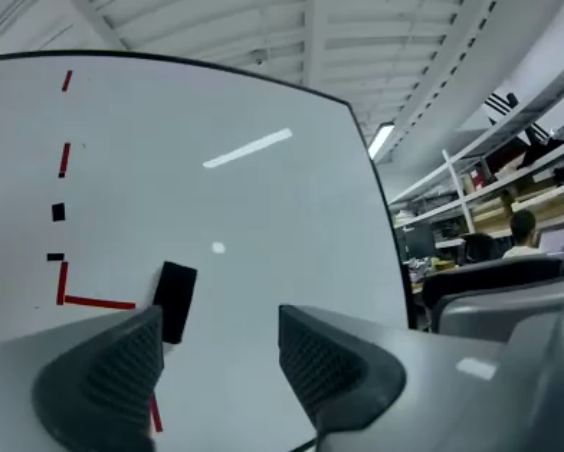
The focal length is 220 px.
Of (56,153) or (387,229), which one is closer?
(56,153)

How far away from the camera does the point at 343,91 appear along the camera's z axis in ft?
7.899

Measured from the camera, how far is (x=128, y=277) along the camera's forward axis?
265 millimetres

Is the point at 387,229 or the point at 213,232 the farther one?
the point at 387,229

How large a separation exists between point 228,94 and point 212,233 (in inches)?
13.40

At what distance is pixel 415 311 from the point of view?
636mm

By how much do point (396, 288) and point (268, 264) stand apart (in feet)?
1.411

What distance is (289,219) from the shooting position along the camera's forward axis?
17.86 inches

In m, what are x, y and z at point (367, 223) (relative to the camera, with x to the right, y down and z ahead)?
(0.233, -0.004, 0.600)

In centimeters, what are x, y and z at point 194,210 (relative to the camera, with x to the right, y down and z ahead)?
(-14.6, -2.4, 34.5)

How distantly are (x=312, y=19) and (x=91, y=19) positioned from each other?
61.97 inches

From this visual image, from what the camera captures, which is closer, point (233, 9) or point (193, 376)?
point (193, 376)

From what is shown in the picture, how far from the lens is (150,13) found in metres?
0.919

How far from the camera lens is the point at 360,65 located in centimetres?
201.6

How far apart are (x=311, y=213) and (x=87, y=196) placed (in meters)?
0.437

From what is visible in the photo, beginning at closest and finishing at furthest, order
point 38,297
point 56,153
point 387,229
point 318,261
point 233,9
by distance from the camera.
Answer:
point 38,297
point 56,153
point 318,261
point 387,229
point 233,9

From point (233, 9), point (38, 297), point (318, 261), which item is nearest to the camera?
point (38, 297)

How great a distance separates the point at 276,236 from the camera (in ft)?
1.397

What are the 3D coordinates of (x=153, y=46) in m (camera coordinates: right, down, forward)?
(-0.956, -1.457, 1.194)

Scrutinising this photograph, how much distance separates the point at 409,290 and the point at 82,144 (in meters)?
0.885

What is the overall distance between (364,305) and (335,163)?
36.9 cm

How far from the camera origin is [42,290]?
0.186 m

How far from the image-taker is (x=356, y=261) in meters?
0.539
